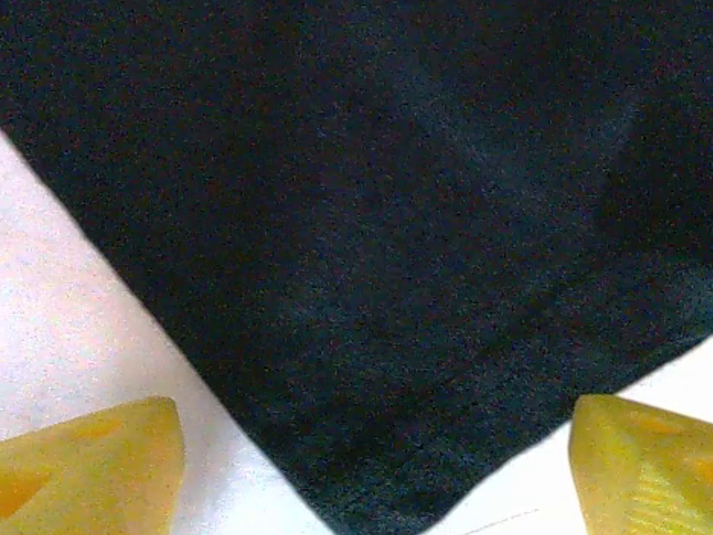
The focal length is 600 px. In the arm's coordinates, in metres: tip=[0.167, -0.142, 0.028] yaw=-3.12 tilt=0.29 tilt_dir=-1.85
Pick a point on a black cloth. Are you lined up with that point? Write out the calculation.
Black cloth: at (438, 131)
Spot straight below the gripper: (368, 378)
Gap right in the image ≈ 0.012 m
Gap up in the image ≈ 0.045 m
Image right, in the arm's axes = (cos(yaw), sin(yaw)) = (cos(-3.12), sin(-3.12)) = (-1.000, -0.022)
Image up, in the arm's axes = (-sin(yaw), cos(yaw)) = (0.022, -1.000)
Move = gap right × image right + gap up × image up = 0.012 × (-1.000, -0.022) + 0.045 × (0.022, -1.000) = (-0.011, -0.045) m
New position = tip + move = (0.167, -0.142) + (-0.011, -0.045) = (0.156, -0.187) m
Distance to move = √((-0.011)² + (-0.045)²) = 0.046 m
Lined up (within 0.02 m)? 0.046 ≥ 0.02, so no
